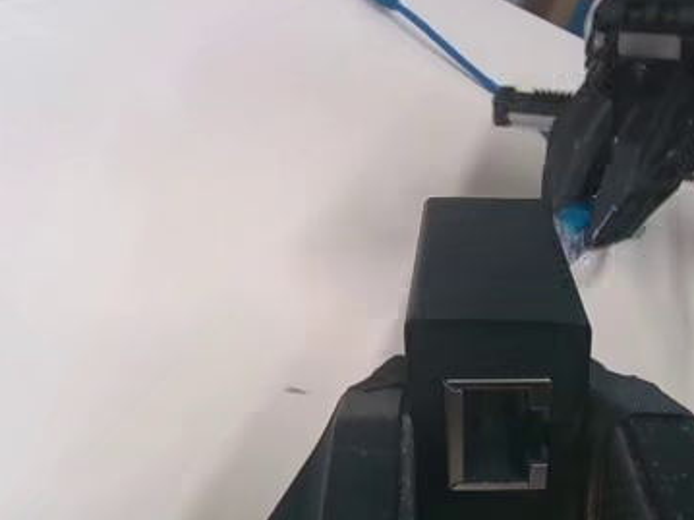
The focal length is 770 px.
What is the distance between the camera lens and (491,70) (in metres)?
0.480

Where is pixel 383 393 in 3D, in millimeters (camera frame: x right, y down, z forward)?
(4, 14, 81)

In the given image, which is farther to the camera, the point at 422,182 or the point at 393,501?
the point at 422,182

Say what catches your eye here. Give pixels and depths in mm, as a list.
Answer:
- box [495,339]: 76 mm

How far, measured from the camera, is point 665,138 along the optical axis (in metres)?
0.209

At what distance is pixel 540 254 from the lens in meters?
0.093

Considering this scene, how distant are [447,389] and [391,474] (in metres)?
0.013

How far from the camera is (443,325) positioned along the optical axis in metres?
0.077

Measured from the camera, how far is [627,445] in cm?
6.9

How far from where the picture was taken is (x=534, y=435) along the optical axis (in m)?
0.077

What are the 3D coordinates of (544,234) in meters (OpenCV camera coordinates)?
(0.026, -0.003, 0.099)

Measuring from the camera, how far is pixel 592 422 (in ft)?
0.253

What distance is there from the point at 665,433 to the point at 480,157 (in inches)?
12.79

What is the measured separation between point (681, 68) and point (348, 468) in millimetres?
200

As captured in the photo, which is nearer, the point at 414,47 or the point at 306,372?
the point at 306,372

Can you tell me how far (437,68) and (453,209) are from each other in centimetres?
36.3

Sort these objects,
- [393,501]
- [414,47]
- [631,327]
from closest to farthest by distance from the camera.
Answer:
[393,501] → [631,327] → [414,47]

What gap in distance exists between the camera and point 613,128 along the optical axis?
0.720 feet
